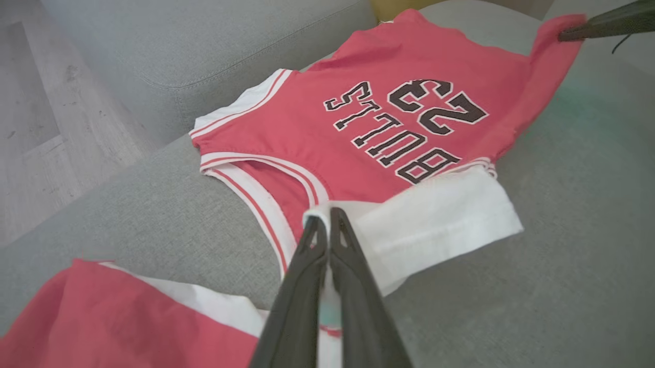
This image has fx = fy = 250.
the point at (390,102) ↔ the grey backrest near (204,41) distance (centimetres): 35.4
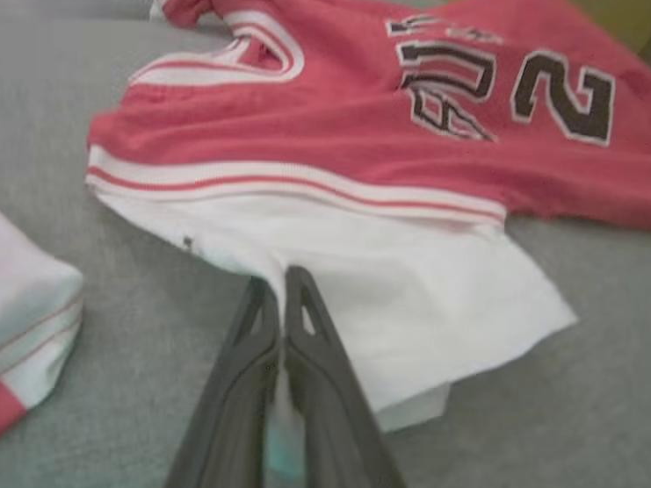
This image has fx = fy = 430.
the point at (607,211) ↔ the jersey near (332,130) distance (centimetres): 13.7
